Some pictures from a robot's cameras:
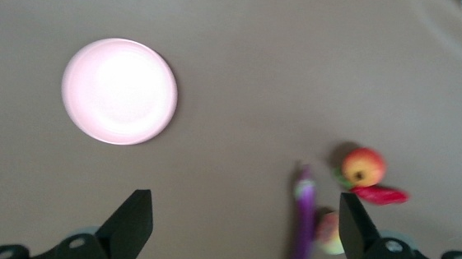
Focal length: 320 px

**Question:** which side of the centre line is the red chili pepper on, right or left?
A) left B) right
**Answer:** B

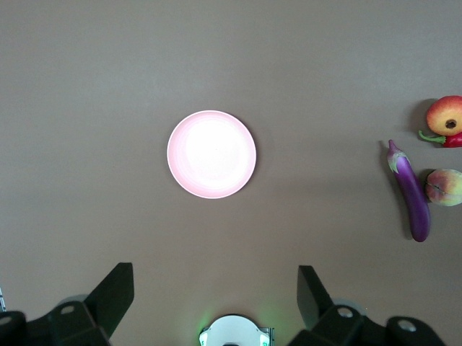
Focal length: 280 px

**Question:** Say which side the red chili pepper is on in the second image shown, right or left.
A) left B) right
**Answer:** B

